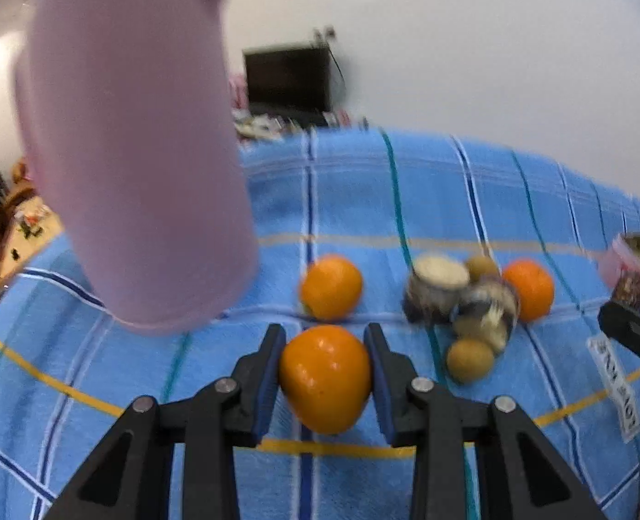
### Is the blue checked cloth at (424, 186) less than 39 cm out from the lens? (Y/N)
Y

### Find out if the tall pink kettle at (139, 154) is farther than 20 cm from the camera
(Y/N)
N

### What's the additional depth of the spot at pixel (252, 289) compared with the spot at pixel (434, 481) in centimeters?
About 15.1 cm.

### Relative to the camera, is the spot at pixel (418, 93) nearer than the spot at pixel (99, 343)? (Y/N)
N

